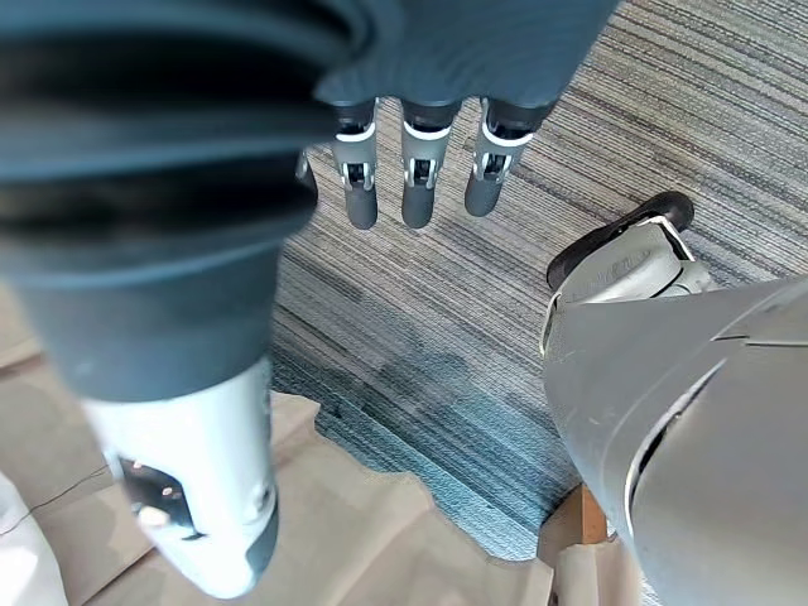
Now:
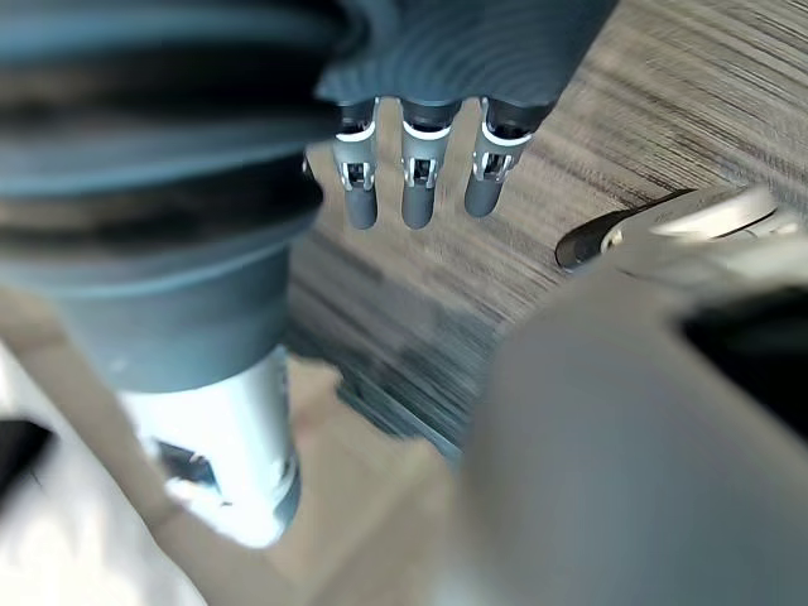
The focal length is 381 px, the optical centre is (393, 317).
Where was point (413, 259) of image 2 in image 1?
[392, 275]
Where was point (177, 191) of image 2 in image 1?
on the gripper
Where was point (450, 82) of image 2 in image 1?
on the gripper
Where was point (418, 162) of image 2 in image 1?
on the gripper
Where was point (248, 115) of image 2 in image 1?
on the gripper
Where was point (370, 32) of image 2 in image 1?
on the gripper
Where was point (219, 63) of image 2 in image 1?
on the gripper
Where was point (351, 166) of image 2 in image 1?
on the gripper
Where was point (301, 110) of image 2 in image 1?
on the gripper
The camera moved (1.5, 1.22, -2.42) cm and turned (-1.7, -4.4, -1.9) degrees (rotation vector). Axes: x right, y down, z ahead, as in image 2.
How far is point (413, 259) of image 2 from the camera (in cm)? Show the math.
In image 1: (392, 275)
Lens distortion: small
Without the rotation = (392, 275) rotated by (1.7, 4.4, 1.9) degrees = (423, 264)
Shift in x = 423 - 413 = 10 px
Pixels from centre = 423 - 393 = 30 px
Depth = (focal length · move right - pixels from centre · move ahead) / shift = (381 · 1.5 - 30 · (-2.42)) / 10 = (571.5 - (-72.6)) / 10 = 644.1 / 10 = 64.4 cm
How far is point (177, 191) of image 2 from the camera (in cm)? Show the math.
In image 1: it moves with the camera, so can't triangulate
Depth by eye ≈ 5.5 cm
